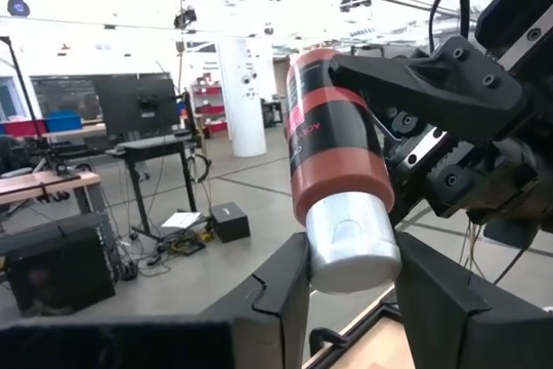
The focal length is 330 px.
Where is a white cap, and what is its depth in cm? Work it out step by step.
Position in the image: (354, 250)
Edges: (347, 192), (357, 291)
Size in pixels = sqrt((357 - 347)^2 + (291 - 192)^2) = 100 px
Real size ≈ 3.0 cm
Depth = focal length * real size / size in pixels = 330 * 3.0 / 100 = 9.9 cm
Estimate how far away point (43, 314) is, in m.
2.108
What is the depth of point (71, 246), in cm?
214.6
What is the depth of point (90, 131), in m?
3.544
